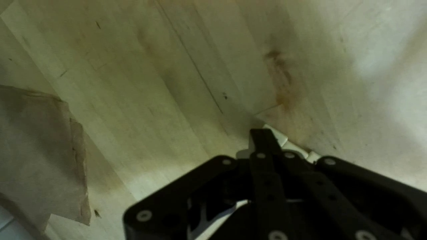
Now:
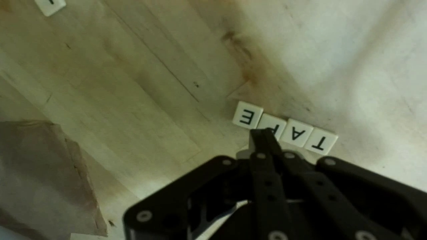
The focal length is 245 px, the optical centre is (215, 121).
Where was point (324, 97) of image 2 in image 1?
[355, 138]
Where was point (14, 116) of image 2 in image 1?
[20, 83]
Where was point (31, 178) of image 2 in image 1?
[23, 150]
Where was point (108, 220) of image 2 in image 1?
[94, 209]
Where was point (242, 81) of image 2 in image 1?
[274, 103]
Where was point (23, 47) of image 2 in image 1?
[49, 15]
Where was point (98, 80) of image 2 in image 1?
[121, 67]
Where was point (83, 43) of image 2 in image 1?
[115, 26]
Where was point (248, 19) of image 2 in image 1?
[298, 43]
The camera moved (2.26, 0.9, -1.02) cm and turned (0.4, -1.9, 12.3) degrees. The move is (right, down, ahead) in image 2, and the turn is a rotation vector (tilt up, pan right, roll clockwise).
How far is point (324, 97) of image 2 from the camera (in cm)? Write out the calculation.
In image 1: (355, 138)
Lens distortion: small
With the camera's turn undone = (355, 138) rotated by (-0.4, 1.9, -12.3) degrees = (367, 108)
Shift in x = 367 - 324 = 43 px
Pixels from centre = 367 - 215 = 152 px
Depth = (focal length × move right - pixels from centre × move ahead) / shift = (245 × 2.26 - 152 × (-1.02)) / 43 = (553.7 - (-155.04)) / 43 = 708.74 / 43 = 16.5 cm
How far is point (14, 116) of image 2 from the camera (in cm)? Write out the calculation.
In image 1: (20, 83)
Lens distortion: small
With the camera's turn undone = (20, 83) rotated by (-0.4, 1.9, -12.3) degrees = (30, 126)
Shift in x = 30 - 14 = 16 px
Pixels from centre = 30 - 215 = -185 px
Depth = (focal length × move right - pixels from centre × move ahead) / shift = (245 × 2.26 - (-185) × (-1.02)) / 16 = (553.7 - 188.7) / 16 = 365 / 16 = 22.8 cm
